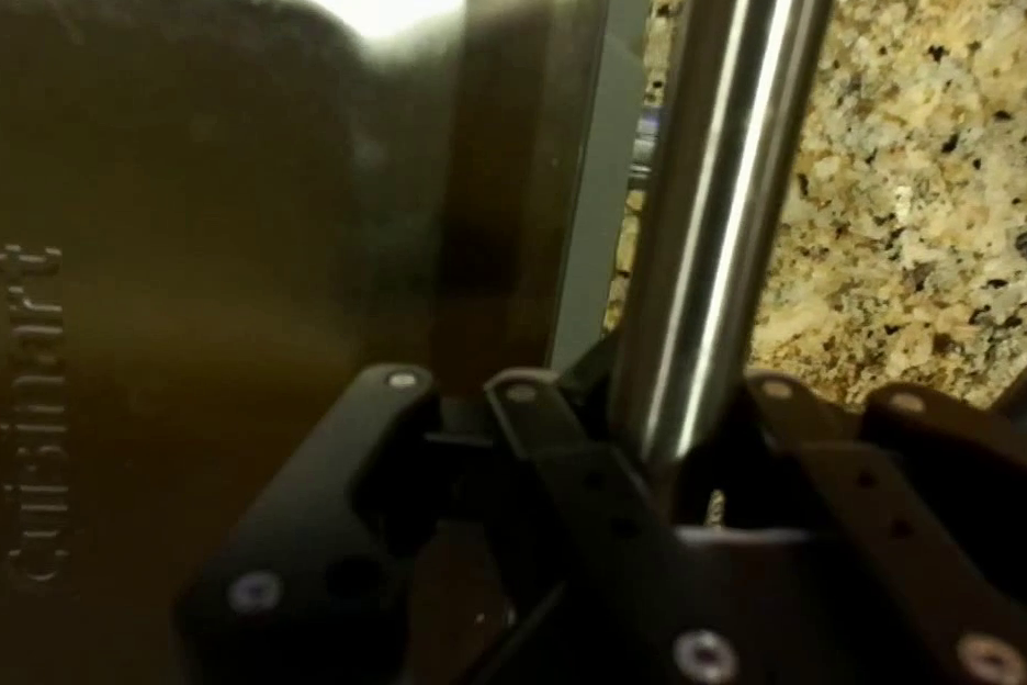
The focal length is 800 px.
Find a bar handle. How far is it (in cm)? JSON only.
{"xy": [732, 147], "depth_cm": 10.9}
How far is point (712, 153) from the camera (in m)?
0.110
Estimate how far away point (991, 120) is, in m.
0.331
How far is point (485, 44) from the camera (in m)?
0.166
